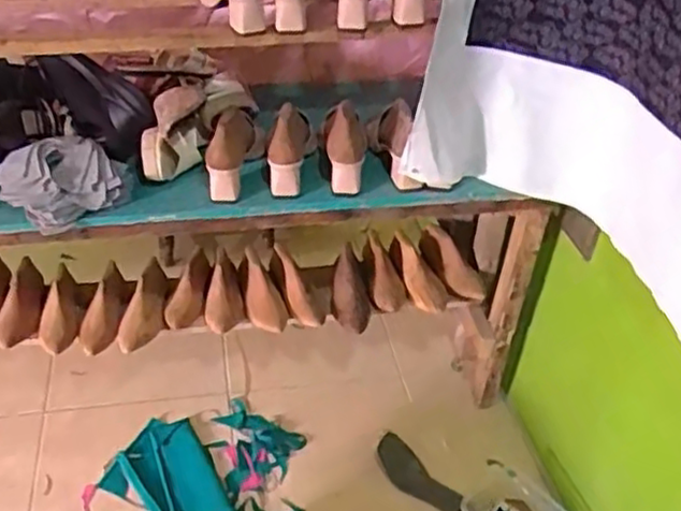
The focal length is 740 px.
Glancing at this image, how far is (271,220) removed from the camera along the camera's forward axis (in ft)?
4.046

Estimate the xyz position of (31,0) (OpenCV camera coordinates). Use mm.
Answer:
(-545, -450, 1273)

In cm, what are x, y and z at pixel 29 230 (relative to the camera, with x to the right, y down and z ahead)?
(-49.0, -4.0, 114.9)

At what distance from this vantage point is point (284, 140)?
4.071 ft

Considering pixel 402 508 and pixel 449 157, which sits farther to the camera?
pixel 402 508

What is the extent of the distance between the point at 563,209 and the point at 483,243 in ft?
0.961

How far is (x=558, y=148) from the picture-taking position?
1.310 meters

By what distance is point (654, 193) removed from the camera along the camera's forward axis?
45.04 inches

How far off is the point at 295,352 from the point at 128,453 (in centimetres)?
45.8

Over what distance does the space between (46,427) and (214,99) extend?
839mm

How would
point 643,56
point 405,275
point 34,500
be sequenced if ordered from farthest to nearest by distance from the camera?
point 405,275
point 34,500
point 643,56

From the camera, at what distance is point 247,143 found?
1.276 m

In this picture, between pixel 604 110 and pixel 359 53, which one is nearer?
pixel 604 110

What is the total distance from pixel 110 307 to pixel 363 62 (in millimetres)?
736

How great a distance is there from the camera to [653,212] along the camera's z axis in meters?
1.147

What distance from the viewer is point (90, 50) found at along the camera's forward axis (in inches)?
45.29

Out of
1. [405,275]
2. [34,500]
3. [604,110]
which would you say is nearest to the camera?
[604,110]

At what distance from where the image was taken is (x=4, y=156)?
1196 millimetres

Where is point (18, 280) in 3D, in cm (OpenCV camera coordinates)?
(-70.3, 5.5, 159.6)

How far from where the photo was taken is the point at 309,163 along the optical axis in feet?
4.338

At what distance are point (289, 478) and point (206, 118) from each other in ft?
2.474

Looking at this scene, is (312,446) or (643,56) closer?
(643,56)

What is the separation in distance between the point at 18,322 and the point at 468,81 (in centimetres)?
104.4
